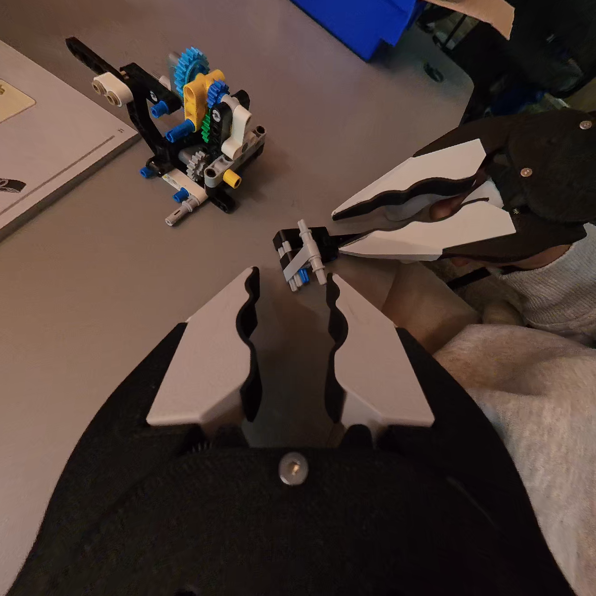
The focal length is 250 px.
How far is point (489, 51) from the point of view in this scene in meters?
1.37

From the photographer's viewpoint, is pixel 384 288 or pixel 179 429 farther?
pixel 384 288

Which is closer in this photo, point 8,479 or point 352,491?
point 352,491

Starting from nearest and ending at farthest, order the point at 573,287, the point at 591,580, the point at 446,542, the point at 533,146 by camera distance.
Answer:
the point at 446,542
the point at 591,580
the point at 533,146
the point at 573,287

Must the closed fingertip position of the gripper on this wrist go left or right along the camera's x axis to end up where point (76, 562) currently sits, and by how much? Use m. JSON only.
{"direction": "left", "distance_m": 0.035}

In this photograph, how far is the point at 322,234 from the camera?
6.88 inches

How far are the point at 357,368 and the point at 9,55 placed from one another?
26.2 cm

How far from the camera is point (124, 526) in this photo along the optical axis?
4.3 centimetres

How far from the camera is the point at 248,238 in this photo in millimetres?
169

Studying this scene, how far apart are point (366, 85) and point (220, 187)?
0.776ft

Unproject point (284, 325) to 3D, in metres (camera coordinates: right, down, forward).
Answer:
(-0.008, 0.017, 0.158)

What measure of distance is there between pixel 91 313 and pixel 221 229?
0.08 metres

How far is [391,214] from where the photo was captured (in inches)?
8.25

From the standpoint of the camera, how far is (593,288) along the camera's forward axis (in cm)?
20.0

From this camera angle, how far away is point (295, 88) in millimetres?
235

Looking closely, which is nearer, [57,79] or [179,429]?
[179,429]

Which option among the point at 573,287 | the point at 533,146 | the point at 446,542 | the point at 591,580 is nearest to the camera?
the point at 446,542

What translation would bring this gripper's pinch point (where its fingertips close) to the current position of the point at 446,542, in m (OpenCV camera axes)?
(0.025, 0.055, -0.111)

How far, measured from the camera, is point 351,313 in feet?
0.33

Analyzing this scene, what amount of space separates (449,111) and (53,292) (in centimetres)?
44.7

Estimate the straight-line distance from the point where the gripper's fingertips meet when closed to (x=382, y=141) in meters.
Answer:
0.20

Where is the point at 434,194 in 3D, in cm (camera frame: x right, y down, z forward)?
(10.0, -7.6, 18.4)

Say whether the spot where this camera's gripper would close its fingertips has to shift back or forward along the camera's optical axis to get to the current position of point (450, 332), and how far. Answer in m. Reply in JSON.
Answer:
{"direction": "forward", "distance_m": 0.062}

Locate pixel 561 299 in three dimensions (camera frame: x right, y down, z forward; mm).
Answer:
(226, 1, 215)

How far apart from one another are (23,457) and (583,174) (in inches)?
12.02

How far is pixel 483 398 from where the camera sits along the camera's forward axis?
0.474 feet

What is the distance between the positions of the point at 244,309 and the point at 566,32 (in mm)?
2355
